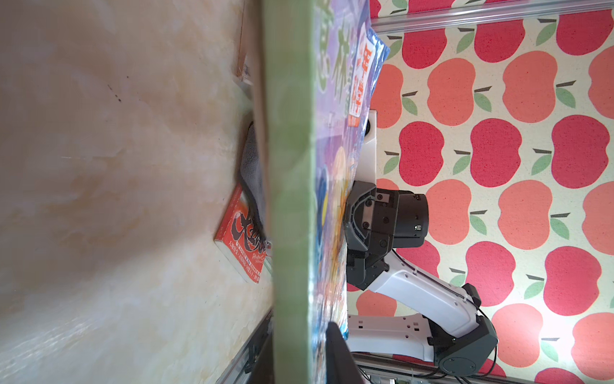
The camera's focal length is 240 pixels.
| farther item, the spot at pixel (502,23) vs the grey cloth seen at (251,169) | The spot at pixel (502,23). |
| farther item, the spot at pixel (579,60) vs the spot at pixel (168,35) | The spot at pixel (579,60). |
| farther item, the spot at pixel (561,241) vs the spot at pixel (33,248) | The spot at pixel (561,241). |
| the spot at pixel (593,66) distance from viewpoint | 65.7 cm. |
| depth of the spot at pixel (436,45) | 74.0 cm. |
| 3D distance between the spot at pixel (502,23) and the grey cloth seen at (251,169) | 83.6 cm. |
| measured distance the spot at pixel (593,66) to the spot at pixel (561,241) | 45.3 cm. |
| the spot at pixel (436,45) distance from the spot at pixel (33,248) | 93.3 cm. |
